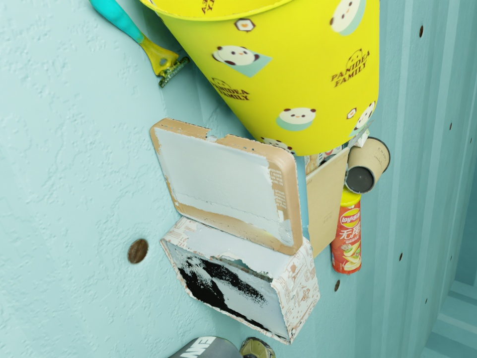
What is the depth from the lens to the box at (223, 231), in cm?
52.8
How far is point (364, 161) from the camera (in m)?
0.89
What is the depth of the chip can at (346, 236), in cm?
99.4
